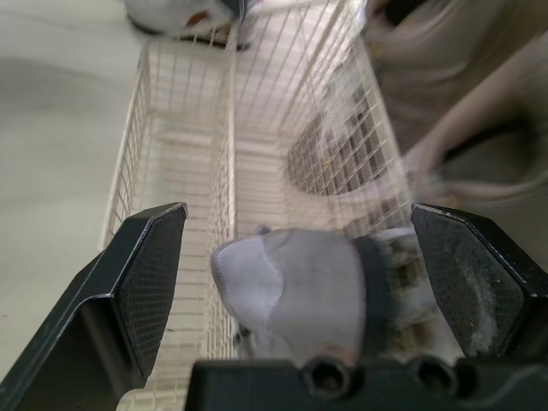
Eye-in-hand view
1. How far do you reckon the surface at [173, 146] is from the surface at [180, 211] in mm? Return JSON.
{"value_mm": 246}
2. How far do you reckon the surface at [137, 217] is from the surface at [121, 365] in mm? Return JSON.
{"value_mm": 31}
3. How far do you reckon the surface at [201, 364] is from the surface at [163, 14] in mm? Return JSON.
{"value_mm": 421}
4. Give me the range from the camera to the surface at [180, 211]. Answer in mm. Return JSON.
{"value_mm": 97}
5. Given 200 mm, is the surface at [299, 350] nearer the camera than that? Return JSON.
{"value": true}
6. What's the range from the camera to the surface at [163, 14] in mm? Return JSON.
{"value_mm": 373}
